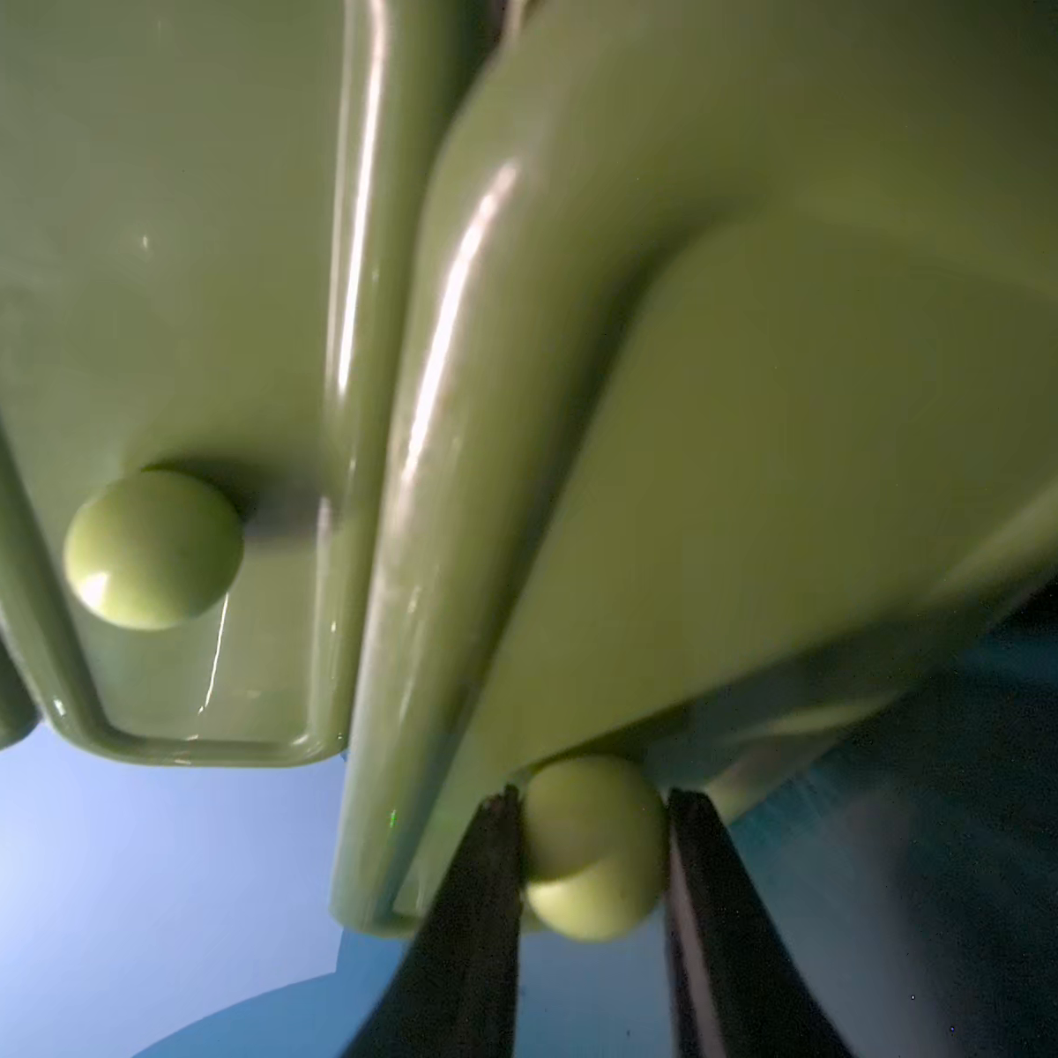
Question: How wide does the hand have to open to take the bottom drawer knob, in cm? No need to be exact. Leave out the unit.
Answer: 2

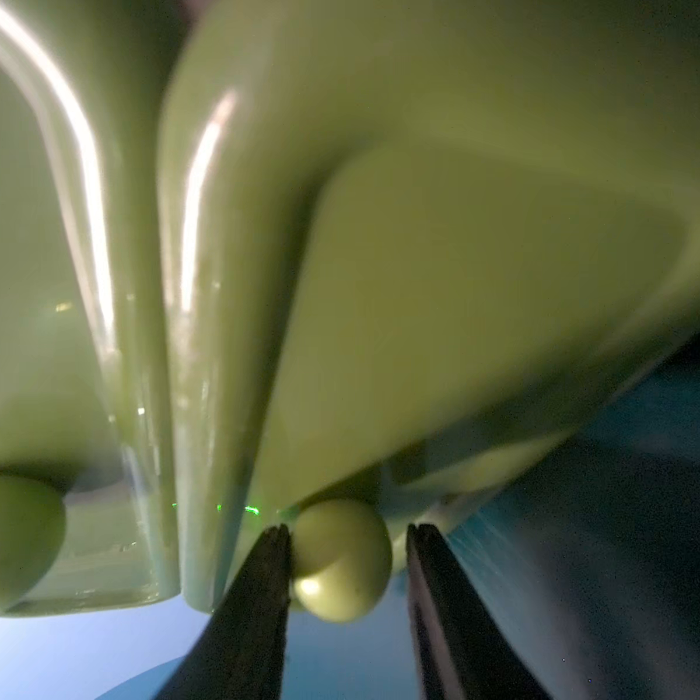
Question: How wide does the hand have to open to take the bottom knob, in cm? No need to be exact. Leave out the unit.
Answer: 2

